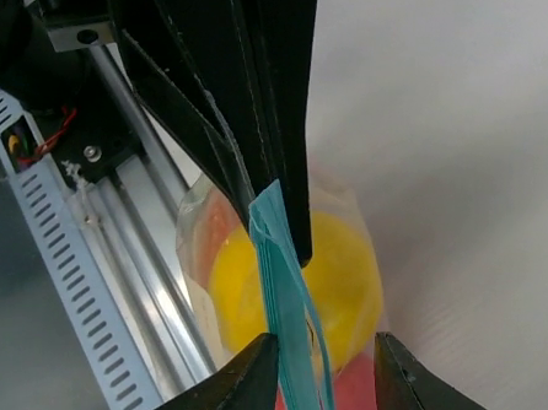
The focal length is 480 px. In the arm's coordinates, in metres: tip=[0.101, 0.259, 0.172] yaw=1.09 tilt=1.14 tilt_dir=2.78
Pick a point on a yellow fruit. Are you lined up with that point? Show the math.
Yellow fruit: pixel (340, 273)
Where the gripper would land if it went straight down: (390, 371)
Gap right in the image ~ -0.007 m
Gap up in the image ~ 0.036 m
Image right, in the arm's axes = (cos(yaw), sin(yaw)) = (cos(1.09), sin(1.09)) = (0.462, 0.887)
Image up, in the arm's axes = (-sin(yaw), cos(yaw)) = (-0.887, 0.462)
Move = gap right * image right + gap up * image up = -0.007 * (0.462, 0.887) + 0.036 * (-0.887, 0.462) = (-0.035, 0.010) m
New position = tip + move = (0.101, 0.259) + (-0.035, 0.010) = (0.066, 0.269) m
Length of the move = sqrt((-0.035)**2 + 0.010**2) = 0.036 m
Lined up (within 0.02 m)? 0.036 >= 0.02, so no
